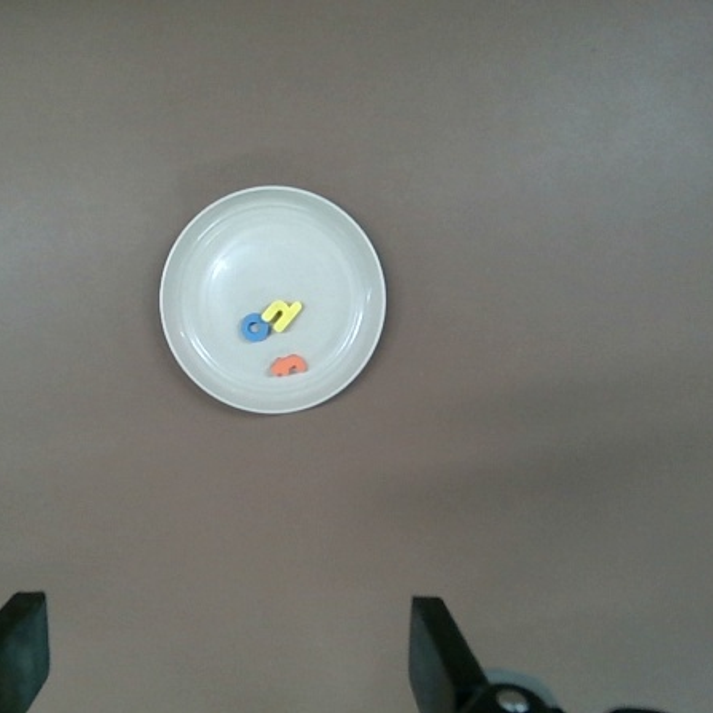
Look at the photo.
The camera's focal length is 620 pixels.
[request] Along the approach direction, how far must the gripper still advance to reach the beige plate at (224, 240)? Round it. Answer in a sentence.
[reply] I'd say 41 cm.
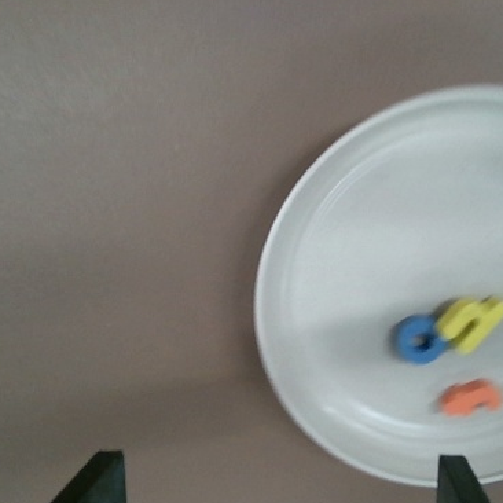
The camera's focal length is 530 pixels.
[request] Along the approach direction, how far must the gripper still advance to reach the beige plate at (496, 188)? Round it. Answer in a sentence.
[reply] I'd say 10 cm.
